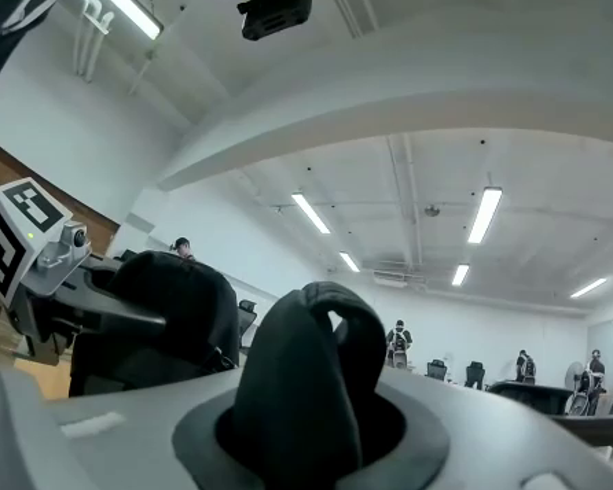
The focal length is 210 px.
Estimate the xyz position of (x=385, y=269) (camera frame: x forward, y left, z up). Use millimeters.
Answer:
(6009, -2394, -742)

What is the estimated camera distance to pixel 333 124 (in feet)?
3.687

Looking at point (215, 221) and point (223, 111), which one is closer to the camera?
point (223, 111)

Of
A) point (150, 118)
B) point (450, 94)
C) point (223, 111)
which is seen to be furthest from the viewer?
point (150, 118)

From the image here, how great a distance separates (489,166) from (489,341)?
4.825 meters

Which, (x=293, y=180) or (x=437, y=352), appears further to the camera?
(x=437, y=352)

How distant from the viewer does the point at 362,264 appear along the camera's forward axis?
6.411m

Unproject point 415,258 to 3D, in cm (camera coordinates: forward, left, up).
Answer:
(539.8, -306.6, -37.0)

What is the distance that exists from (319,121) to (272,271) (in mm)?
4347

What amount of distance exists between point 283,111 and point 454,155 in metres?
2.587

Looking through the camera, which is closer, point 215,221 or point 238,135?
point 238,135

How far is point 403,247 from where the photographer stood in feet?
16.558

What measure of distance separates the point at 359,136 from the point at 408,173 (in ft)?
7.515

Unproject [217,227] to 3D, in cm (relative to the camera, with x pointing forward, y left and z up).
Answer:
(386.5, 171.6, 35.4)

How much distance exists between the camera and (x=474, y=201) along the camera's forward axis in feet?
10.098

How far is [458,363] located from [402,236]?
3959 millimetres

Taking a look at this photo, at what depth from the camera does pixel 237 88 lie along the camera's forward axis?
2.339 m

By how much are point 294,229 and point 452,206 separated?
12.277 ft

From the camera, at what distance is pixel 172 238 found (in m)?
3.159

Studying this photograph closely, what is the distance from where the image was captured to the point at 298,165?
3.504 meters

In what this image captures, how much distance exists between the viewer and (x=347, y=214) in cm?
454.7

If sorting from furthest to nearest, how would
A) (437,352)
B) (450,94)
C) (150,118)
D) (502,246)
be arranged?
(437,352), (502,246), (150,118), (450,94)

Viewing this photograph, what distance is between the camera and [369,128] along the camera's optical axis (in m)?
1.071
